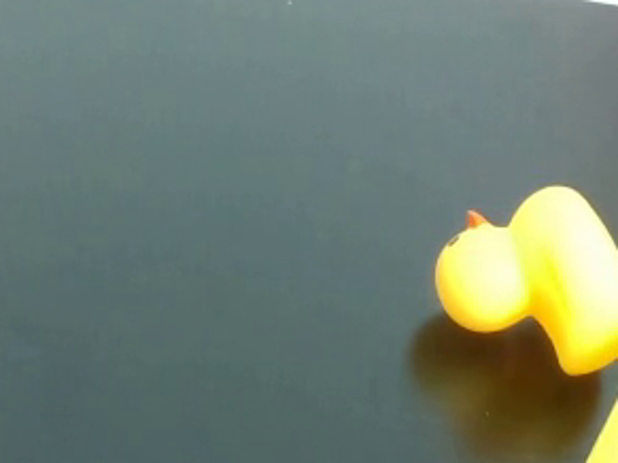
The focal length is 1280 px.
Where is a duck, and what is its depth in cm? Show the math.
Position in the image: (551, 266)
Edge pixels: (513, 217), (560, 367)
Apparent span = sqrt((560 - 513)^2 + (367 - 217)^2) = 157 px
True span ≈ 4.4 cm
Distance from the camera = focal length * true span / apparent span = 1280 * 4.4 / 157 = 35.9 cm
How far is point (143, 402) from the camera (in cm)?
32.8
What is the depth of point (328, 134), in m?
0.45
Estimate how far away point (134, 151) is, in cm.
41.9
